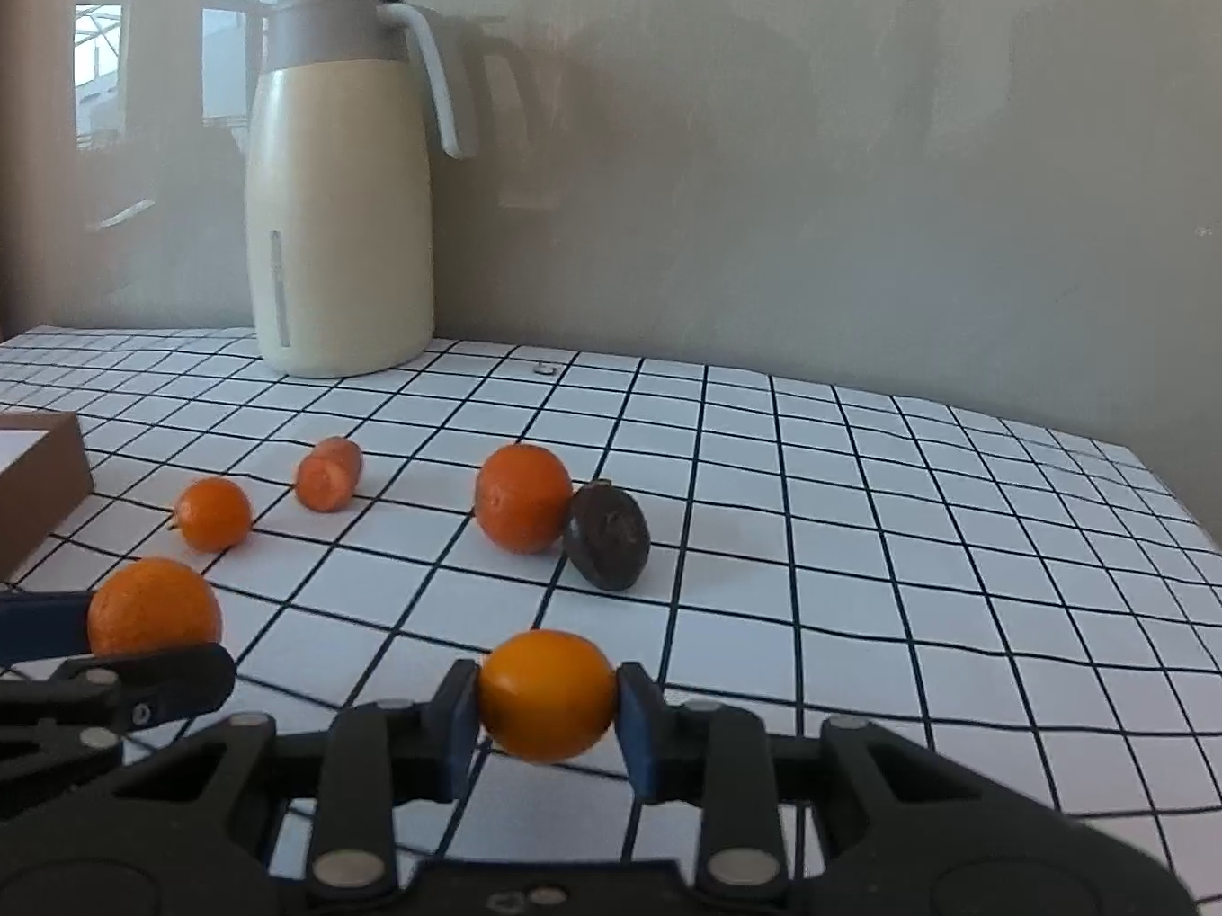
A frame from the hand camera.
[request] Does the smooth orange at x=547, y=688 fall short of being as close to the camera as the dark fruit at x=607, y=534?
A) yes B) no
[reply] B
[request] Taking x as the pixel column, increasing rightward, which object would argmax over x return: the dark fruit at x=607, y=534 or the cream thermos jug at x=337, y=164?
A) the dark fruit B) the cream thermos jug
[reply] A
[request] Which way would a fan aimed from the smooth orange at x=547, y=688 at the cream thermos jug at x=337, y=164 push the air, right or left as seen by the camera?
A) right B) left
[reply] B
